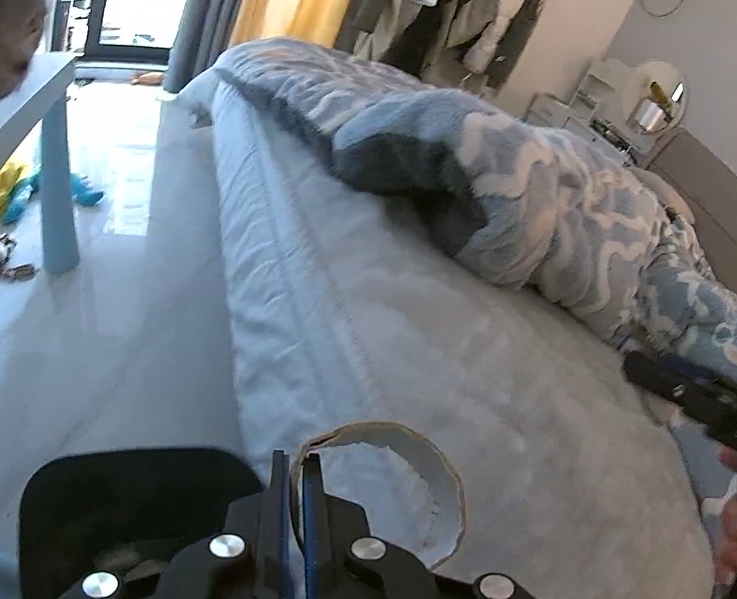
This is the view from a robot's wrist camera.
range to pixel [77, 36] - 56.7in
distance from camera to pixel [608, 176] - 19.4in
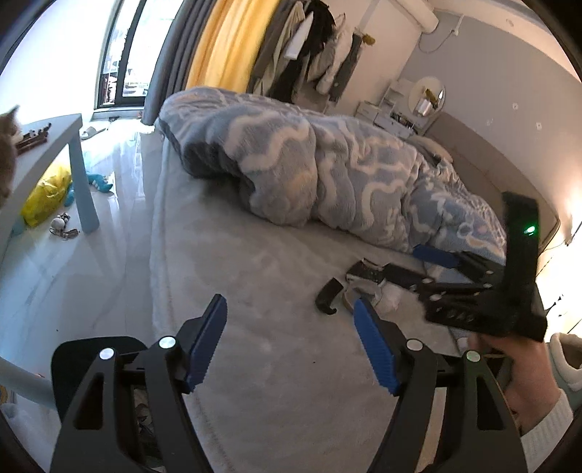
range to pixel [295, 355] - 7.8in
distance from camera to pixel [361, 55] - 62.3in
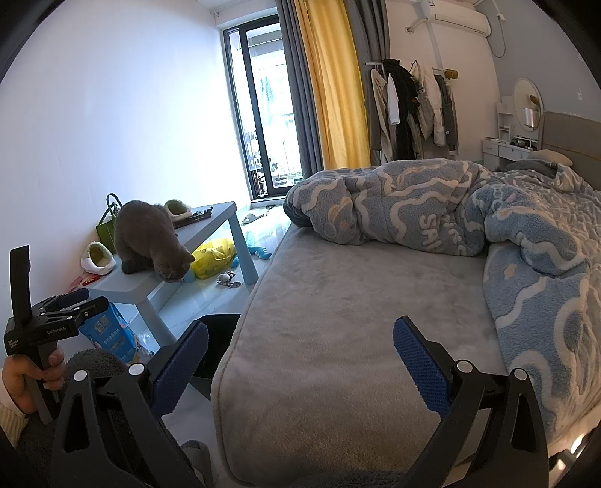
range to pixel [162, 80] - 41.2in
distance from camera to pixel [332, 333] - 12.1in
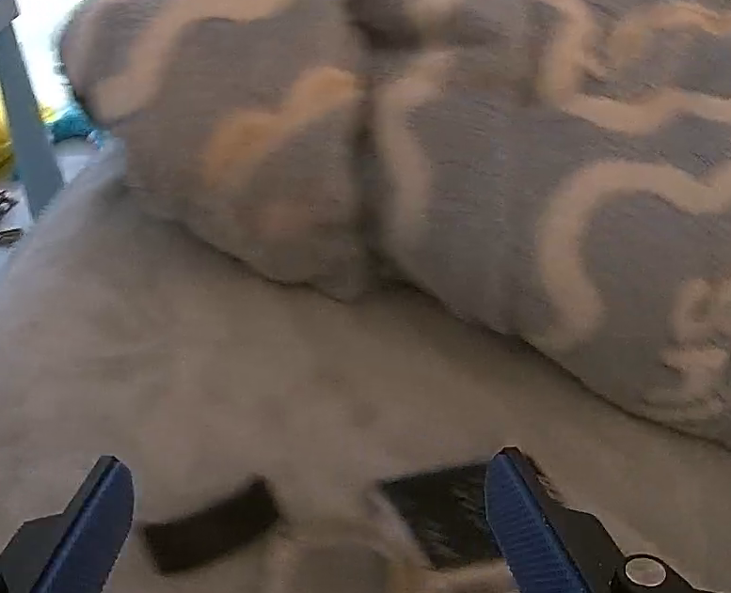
range to pixel [87, 376] - 9.3in
distance from camera to pixel [559, 439] - 10.1in
